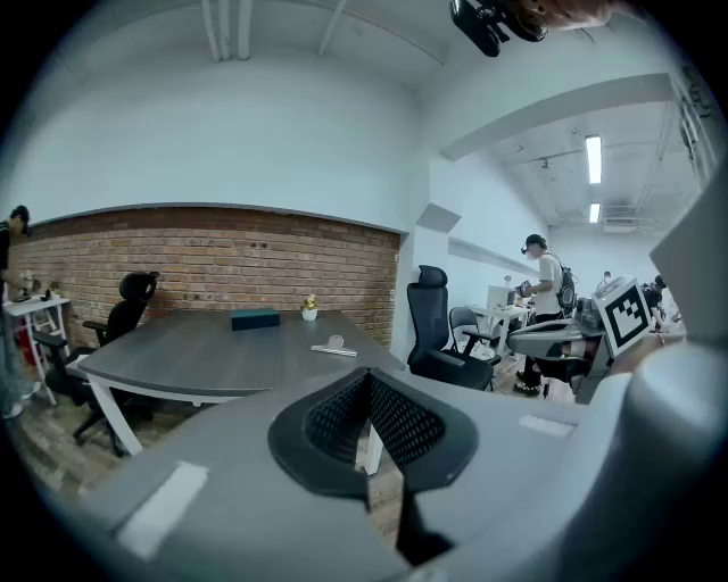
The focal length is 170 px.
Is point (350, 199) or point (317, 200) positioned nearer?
point (317, 200)

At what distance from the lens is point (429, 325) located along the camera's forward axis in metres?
1.208

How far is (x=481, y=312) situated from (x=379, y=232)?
1452 mm

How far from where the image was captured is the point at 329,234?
3.941 ft

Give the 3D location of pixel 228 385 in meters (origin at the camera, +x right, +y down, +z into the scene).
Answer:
(-0.375, 0.264, 0.354)

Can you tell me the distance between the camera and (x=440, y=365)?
35.04 inches

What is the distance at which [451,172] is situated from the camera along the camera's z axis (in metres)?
1.201

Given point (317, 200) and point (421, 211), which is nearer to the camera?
point (317, 200)

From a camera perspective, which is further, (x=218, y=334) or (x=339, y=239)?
(x=339, y=239)

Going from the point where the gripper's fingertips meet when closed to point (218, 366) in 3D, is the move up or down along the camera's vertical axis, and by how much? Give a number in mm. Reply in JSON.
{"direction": "down", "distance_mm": 195}

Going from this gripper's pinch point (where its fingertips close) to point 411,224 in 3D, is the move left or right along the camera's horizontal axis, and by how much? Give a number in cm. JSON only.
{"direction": "right", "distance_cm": 35.1}

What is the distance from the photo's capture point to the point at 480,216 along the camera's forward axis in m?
1.732

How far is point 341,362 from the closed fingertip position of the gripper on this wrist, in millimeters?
524

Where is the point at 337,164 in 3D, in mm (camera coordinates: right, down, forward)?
(-201, -860, 1021)

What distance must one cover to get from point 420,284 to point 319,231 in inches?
32.09

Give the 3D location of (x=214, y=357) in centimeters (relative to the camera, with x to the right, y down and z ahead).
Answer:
(-52.9, 23.9, 45.9)

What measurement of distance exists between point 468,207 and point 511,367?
218.3cm

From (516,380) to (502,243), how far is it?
1821 millimetres

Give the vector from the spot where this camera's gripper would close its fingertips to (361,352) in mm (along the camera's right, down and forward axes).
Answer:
(-29, 203, 551)

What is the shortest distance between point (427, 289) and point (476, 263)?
1271 mm

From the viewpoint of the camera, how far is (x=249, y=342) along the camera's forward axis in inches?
24.31

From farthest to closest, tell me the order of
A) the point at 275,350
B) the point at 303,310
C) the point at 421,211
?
1. the point at 421,211
2. the point at 303,310
3. the point at 275,350

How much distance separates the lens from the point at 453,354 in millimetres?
1294

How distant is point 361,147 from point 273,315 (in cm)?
130.6

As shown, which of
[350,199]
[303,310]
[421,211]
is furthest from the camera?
[421,211]

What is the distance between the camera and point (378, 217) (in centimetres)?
120.3

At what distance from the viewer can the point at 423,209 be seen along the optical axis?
1.190 meters
